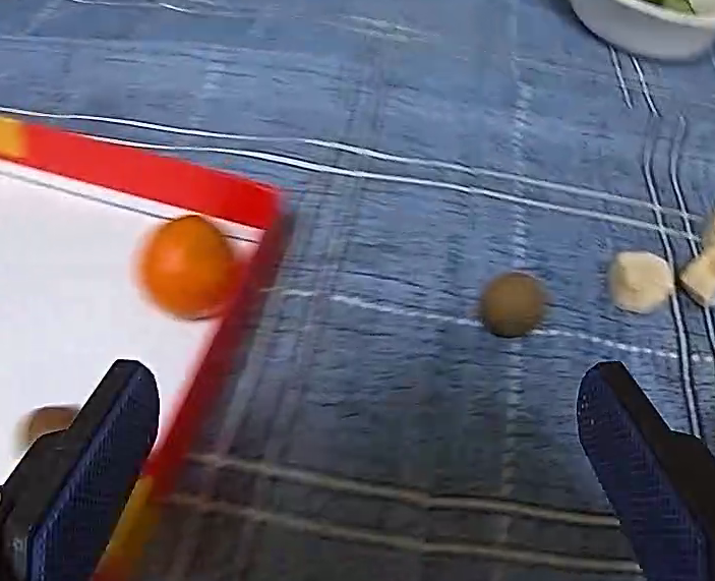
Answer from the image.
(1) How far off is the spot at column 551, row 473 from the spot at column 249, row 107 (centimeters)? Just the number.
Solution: 21.8
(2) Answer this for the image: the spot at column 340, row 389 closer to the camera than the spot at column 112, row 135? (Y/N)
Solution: Y
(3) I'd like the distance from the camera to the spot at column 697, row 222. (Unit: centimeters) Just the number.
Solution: 26.5
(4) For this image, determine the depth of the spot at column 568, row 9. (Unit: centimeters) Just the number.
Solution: 40.3
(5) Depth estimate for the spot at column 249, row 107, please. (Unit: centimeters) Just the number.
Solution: 29.6
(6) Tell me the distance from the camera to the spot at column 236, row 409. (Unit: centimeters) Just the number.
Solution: 19.2
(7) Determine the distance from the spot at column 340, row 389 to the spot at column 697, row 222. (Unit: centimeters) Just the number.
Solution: 18.9
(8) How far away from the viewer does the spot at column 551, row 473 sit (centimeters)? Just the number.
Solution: 18.4
